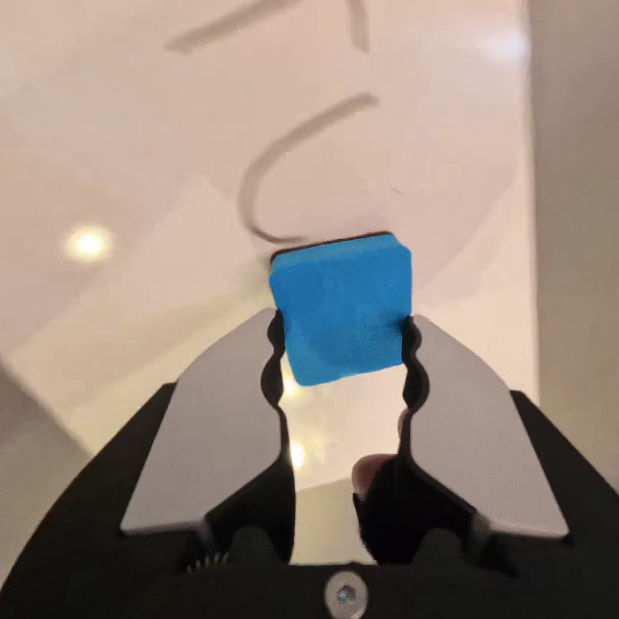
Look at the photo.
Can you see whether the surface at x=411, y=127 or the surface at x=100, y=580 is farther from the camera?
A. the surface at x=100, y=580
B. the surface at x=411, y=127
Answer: B.
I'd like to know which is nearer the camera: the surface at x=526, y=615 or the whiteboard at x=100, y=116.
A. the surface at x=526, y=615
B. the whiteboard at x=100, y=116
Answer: A.
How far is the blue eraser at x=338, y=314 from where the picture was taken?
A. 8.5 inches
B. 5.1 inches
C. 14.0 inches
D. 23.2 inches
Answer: B.
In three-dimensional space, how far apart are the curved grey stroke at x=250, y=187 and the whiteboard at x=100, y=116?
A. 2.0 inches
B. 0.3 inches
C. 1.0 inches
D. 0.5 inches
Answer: A.
